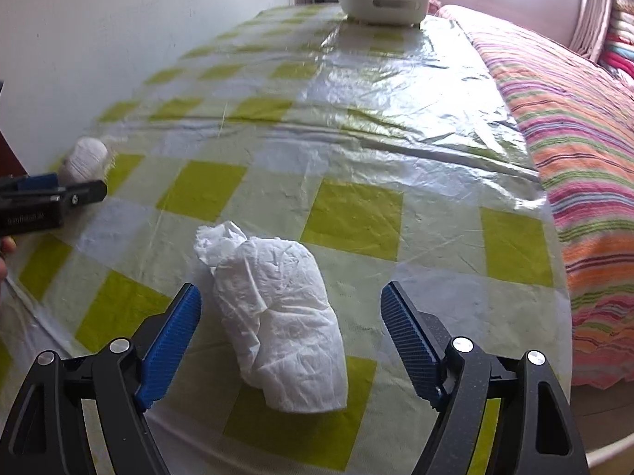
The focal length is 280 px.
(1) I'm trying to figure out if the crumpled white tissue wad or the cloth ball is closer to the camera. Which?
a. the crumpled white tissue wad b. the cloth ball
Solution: a. the crumpled white tissue wad
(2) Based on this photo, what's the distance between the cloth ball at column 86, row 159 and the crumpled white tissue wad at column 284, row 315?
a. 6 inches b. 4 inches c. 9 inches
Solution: c. 9 inches
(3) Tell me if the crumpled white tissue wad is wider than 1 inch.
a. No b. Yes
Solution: b. Yes
